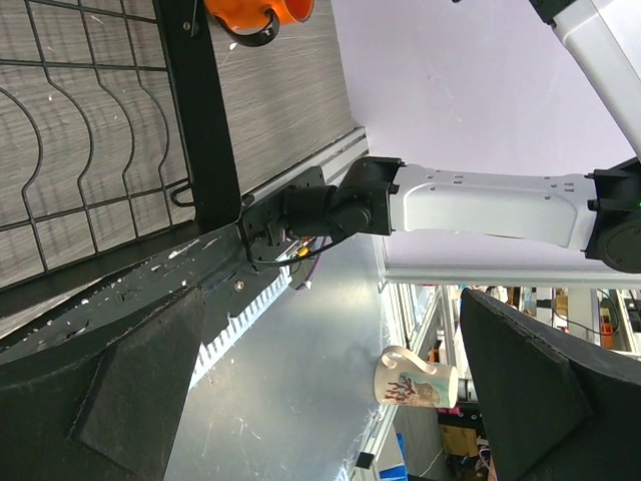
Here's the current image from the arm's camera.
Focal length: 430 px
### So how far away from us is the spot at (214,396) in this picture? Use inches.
About 16.8 in from the camera.

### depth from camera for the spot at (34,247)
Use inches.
The camera is 10.4 in from the spot at (34,247).

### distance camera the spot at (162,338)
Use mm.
About 115 mm.

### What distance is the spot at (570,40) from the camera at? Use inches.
Maybe 11.9 in.

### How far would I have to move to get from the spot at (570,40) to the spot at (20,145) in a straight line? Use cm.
roughly 36.9 cm

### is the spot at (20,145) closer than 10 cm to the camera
no

